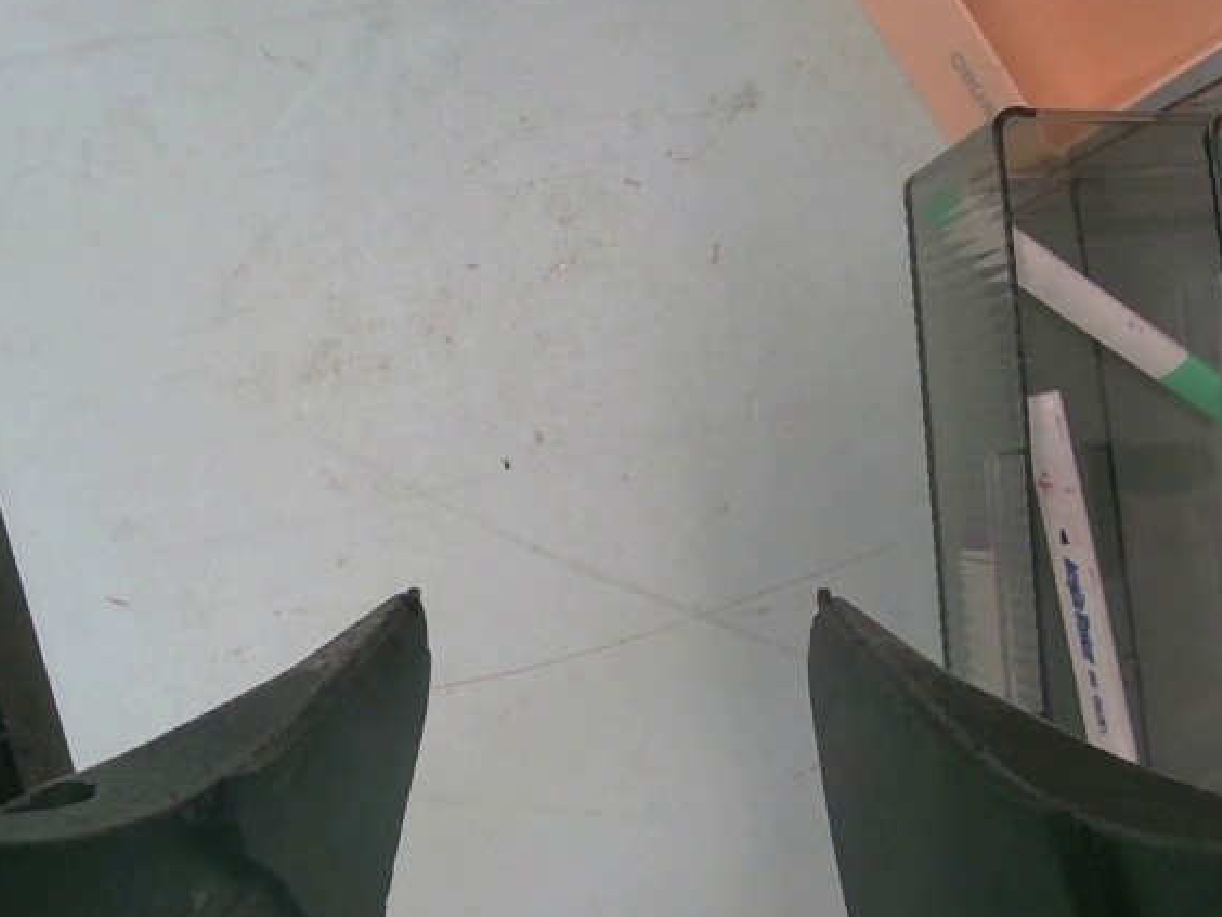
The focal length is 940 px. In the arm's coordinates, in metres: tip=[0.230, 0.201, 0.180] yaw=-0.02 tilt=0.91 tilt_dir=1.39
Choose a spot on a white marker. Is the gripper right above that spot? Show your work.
White marker: at (1075, 577)
Going straight down, the gripper lands at: (520, 559)
Gap right in the picture ≈ 0.161 m
Gap up in the picture ≈ -0.004 m
Picture right, in the arm's axes = (cos(yaw), sin(yaw)) = (cos(-0.02), sin(-0.02)) = (1.000, -0.020)
Picture up, in the arm's axes = (-sin(yaw), cos(yaw)) = (0.020, 1.000)
Move = gap right * picture right + gap up * picture up = 0.161 * (1.000, -0.020) + (-0.004) * (0.020, 1.000) = (0.161, -0.007) m
Goal = tip + move = (0.230, 0.201) + (0.161, -0.007) = (0.391, 0.194) m
Length of the move = sqrt(0.161^2 + (-0.007)^2) = 0.161 m
Lined up (within 0.02 m)? 0.161 >= 0.02, so no
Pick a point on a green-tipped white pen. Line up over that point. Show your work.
Green-tipped white pen: at (1062, 289)
Going straight down, the gripper lands at: (520, 559)
Gap right in the picture ≈ 0.154 m
Gap up in the picture ≈ 0.082 m
Picture right, in the arm's axes = (cos(yaw), sin(yaw)) = (cos(-0.02), sin(-0.02)) = (1.000, -0.020)
Picture up, in the arm's axes = (-sin(yaw), cos(yaw)) = (0.020, 1.000)
Move = gap right * picture right + gap up * picture up = 0.154 * (1.000, -0.020) + 0.082 * (0.020, 1.000) = (0.156, 0.079) m
Goal = tip + move = (0.230, 0.201) + (0.156, 0.079) = (0.386, 0.280) m
Length of the move = sqrt(0.156^2 + 0.079^2) = 0.175 m
Already lined up (within 0.02 m)? 0.175 >= 0.02, so no
